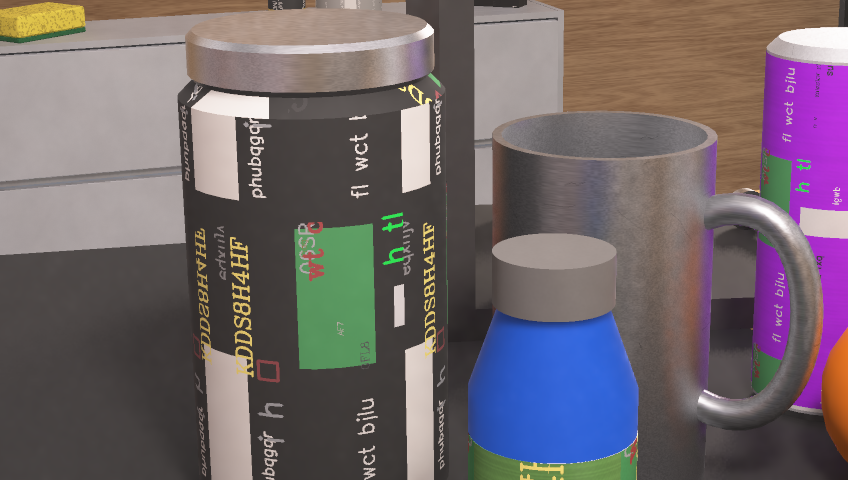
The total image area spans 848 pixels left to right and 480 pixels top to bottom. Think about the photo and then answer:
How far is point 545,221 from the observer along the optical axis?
490 millimetres

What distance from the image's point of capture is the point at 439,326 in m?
0.50

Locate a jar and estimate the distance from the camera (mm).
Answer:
(316, 245), 466 mm

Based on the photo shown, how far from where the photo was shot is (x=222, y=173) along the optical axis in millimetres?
468

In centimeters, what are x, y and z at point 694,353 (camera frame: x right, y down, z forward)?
(8.5, 3.6, 50.9)

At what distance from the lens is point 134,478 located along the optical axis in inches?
21.27

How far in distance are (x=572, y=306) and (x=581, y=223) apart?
0.357ft

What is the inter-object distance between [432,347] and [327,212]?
61mm

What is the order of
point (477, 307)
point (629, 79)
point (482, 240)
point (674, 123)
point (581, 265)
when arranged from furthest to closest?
point (629, 79), point (482, 240), point (477, 307), point (674, 123), point (581, 265)

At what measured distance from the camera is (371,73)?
0.46 metres

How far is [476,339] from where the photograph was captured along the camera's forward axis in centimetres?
66.3

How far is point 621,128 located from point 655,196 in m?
0.07

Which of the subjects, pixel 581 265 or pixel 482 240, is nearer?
pixel 581 265

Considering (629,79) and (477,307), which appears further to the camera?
(629,79)

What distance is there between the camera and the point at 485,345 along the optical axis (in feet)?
1.30

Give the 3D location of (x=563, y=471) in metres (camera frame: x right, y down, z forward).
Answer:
(0.033, 0.055, 0.384)

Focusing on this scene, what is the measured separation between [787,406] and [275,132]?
0.18m

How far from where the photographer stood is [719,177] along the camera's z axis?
128.00 inches
